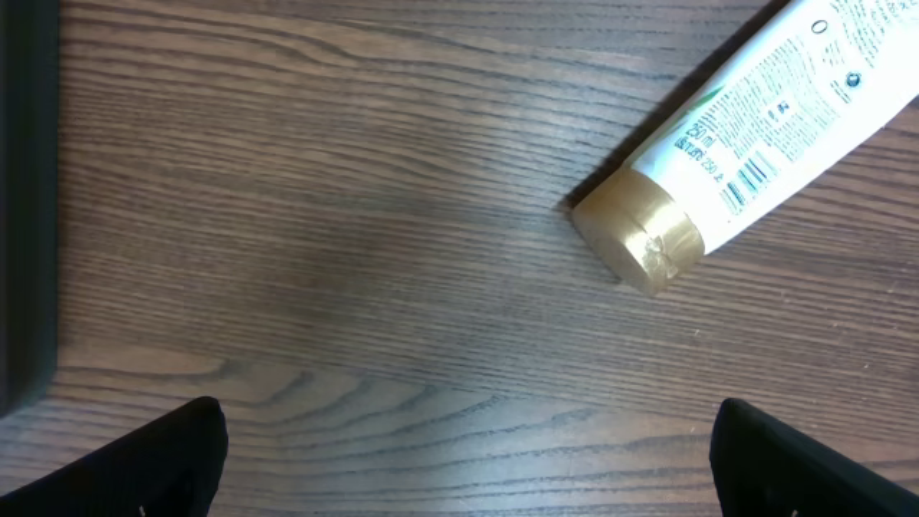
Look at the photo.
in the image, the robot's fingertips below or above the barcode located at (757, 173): below
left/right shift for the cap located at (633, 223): 6.4 centimeters to the right
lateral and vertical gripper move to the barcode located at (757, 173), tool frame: 11.0 centimeters to the right; 2.6 centimeters up
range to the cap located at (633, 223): 17.2 centimeters
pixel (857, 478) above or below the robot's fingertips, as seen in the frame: below
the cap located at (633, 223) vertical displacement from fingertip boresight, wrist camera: 0.9 centimeters up
